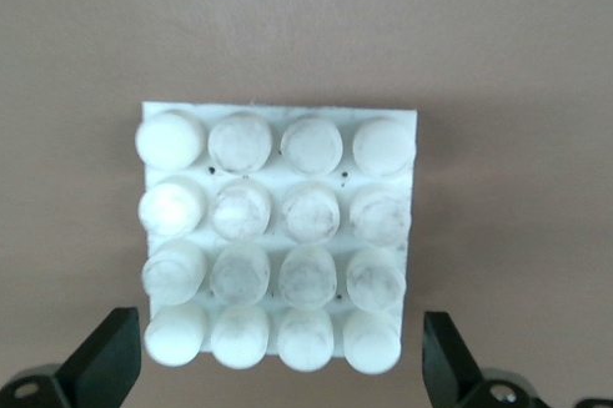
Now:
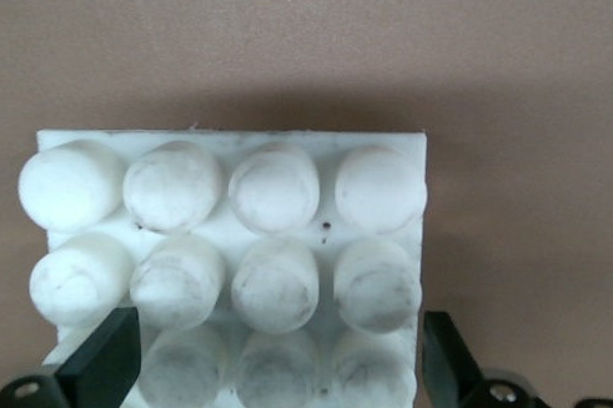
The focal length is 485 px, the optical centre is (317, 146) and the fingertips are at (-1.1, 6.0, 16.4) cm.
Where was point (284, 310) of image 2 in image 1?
[316, 228]
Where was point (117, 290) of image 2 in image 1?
[200, 213]
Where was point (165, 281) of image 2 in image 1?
[235, 206]
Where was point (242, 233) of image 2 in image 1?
[286, 177]
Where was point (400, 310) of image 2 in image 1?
[395, 230]
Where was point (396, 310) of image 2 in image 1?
[393, 230]
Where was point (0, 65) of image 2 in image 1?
[115, 54]
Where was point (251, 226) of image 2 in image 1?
[296, 168]
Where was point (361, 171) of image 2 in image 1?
[371, 133]
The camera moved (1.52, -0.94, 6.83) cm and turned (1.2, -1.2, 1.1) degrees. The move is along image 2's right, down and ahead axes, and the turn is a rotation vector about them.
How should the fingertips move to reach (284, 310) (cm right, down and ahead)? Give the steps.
Same point in image 1: (316, 228)
Lens distortion: small
Corrected for the turn = (316, 228) rotated by (-1.2, 1.2, -1.1) degrees = (328, 238)
Shift in y = 238 − 310 = -72 px
Pixels from centre = 238 − 146 = 92 px
Depth = (focal length × move down − pixels from centre × move ahead) / shift = (485 × (-0.94) − 92 × 6.83) / (-72) = (-455.9 − 628.36) / (-72) = -1084.26 / (-72) = 15.1 cm
Right of the camera = (x − centre x) × depth / focal length = (284 − 317) × 15.1 / 485 = -1.0 cm
Down from the camera = (y − centre y) × depth / focal length = (310 − 146) × 15.1 / 485 = 5.1 cm
Offset = (right, down, depth) − fingertips = (-1.0, 5.1, 15.1) − (-1.1, 6.0, 16.4) = (0.1, -0.9, -1.3) cm
Between the fingers? maybe
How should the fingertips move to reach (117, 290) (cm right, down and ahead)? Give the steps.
Same point in image 1: (200, 213)
Lens distortion: small
Corrected for the turn = (200, 213) rotated by (-1.2, 1.2, -1.1) degrees = (212, 225)
Shift in x = 212 − 117 = 95 px
Pixels from centre = 212 − 317 = -105 px
Depth = (focal length × move right − pixels from centre × move ahead) / shift = (485 × 1.52 − (-105) × 6.83) / 95 = (737.2 − (-717.15)) / 95 = 1454.35 / 95 = 15.3 cm
Right of the camera = (x − centre x) × depth / focal length = (117 − 317) × 15.3 / 485 = -6.3 cm
Down from the camera = (y − centre y) × depth / focal length = (290 − 146) × 15.3 / 485 = 4.5 cm
Offset = (right, down, depth) − fingertips = (-6.3, 4.5, 15.3) − (-1.1, 6.0, 16.4) = (-5.2, -1.5, -1.1) cm
Between the fingers? no
